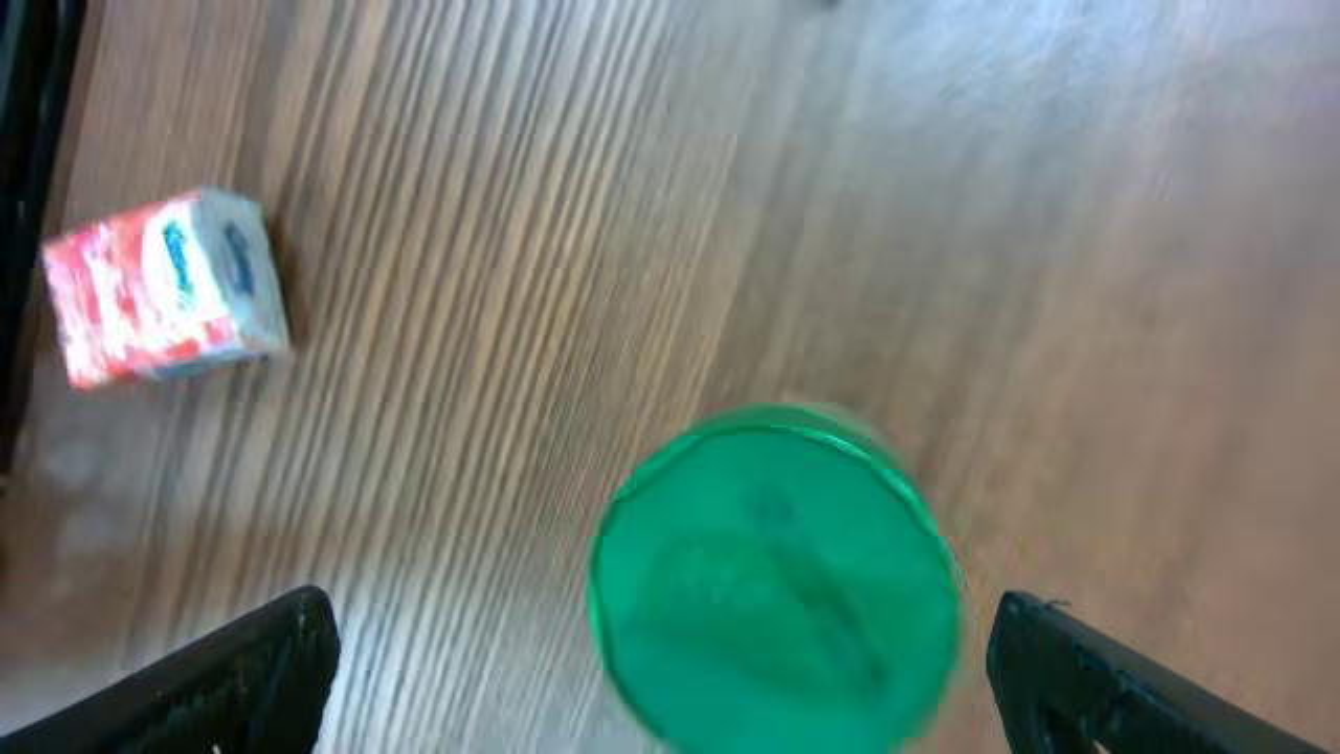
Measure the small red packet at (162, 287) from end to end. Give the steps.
Real size: about 6.8 cm
Edge pixels: (57, 310), (270, 264)
Size in the image = sqrt((270 - 57)^2 + (310 - 264)^2) = 218 px
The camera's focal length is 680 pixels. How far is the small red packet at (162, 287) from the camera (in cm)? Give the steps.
Distance = focal length * real size / size in the image = 680 * 6.8 / 218 = 21.2 cm
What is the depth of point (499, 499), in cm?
22.1
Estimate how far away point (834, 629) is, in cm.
10.4
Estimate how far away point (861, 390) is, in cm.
19.3
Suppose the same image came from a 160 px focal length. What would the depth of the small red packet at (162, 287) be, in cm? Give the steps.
Distance = focal length * real size / size in the image = 160 * 6.8 / 218 = 5.0 cm
